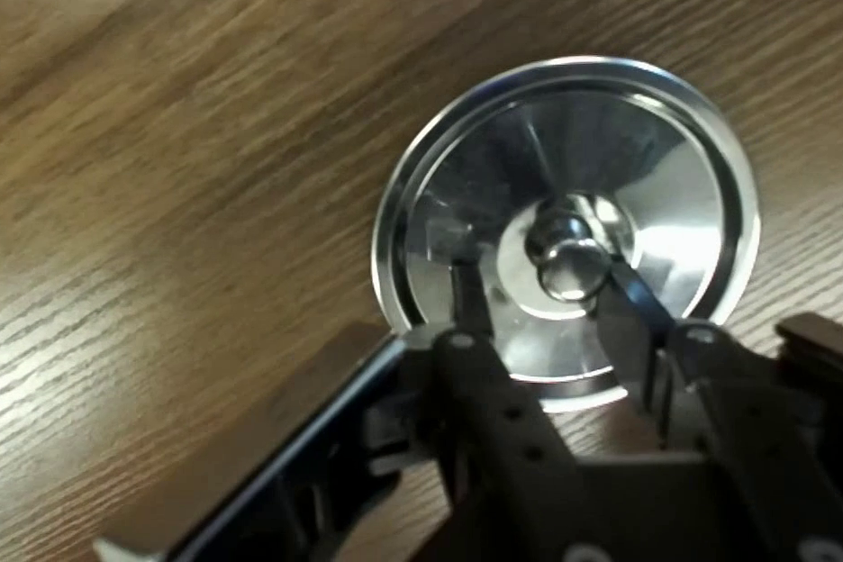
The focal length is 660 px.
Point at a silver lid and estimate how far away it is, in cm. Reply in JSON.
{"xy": [584, 131], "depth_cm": 15.5}
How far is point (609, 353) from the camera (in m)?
0.168
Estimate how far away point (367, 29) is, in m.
0.148
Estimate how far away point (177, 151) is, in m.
0.157
